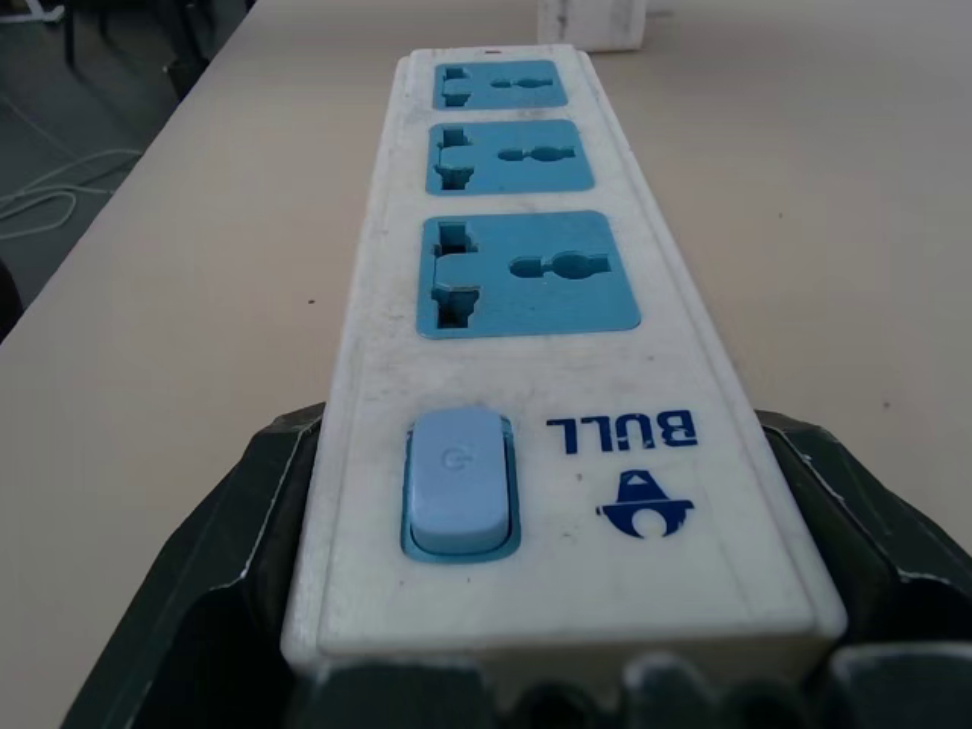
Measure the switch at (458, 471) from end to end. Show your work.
Real span ≈ 1.7 cm
Edge pixels: (458, 409), (458, 553)
Apparent span = 553 - 409 = 144 px
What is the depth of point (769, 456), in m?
0.069
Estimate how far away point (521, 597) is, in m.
0.061
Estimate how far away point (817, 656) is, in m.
0.061
